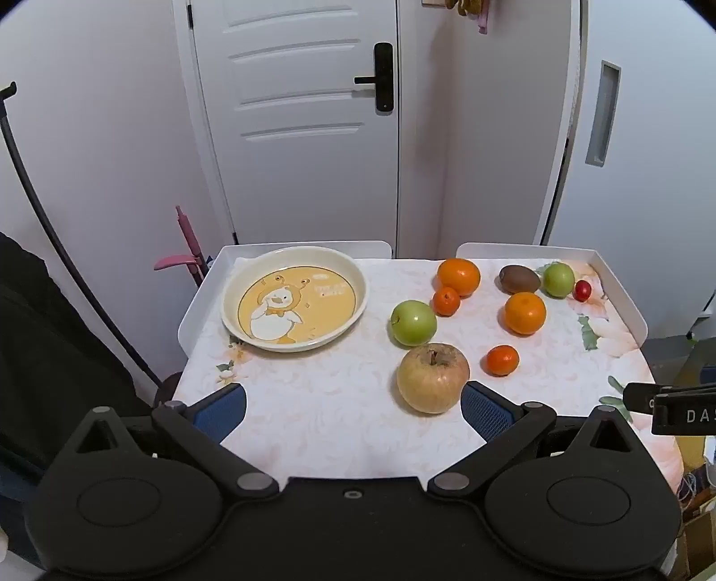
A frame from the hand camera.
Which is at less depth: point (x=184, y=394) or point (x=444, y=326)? point (x=184, y=394)
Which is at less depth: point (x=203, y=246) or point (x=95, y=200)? point (x=95, y=200)
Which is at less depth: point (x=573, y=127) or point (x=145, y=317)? point (x=573, y=127)
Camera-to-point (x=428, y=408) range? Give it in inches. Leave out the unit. 12.1
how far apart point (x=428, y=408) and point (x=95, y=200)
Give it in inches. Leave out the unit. 35.7
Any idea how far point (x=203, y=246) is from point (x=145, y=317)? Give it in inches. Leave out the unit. 19.3
